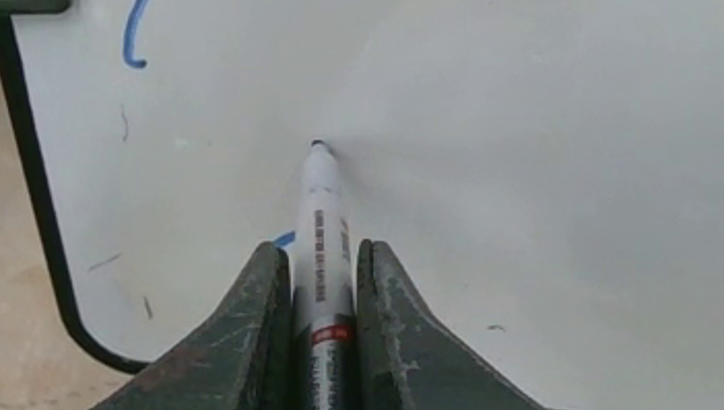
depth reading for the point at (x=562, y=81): 18.5 cm.
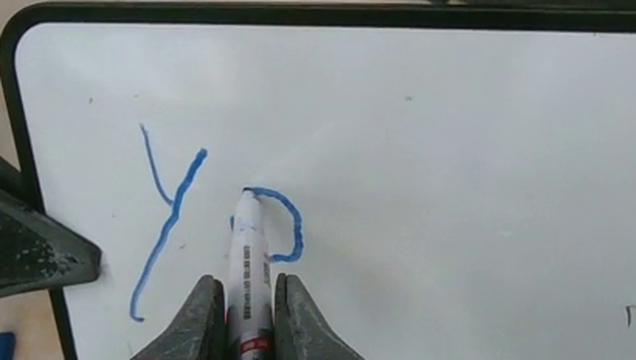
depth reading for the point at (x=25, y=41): 20.0 cm.
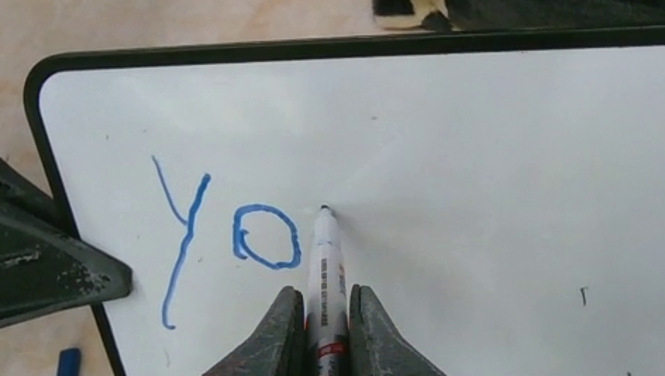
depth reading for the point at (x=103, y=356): 36.6 cm.
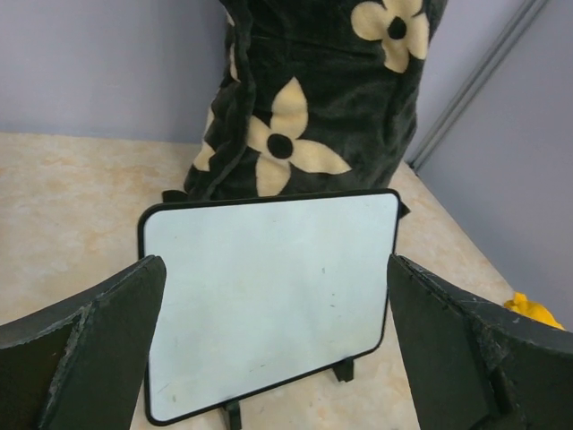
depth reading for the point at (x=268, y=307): 38.6 cm.
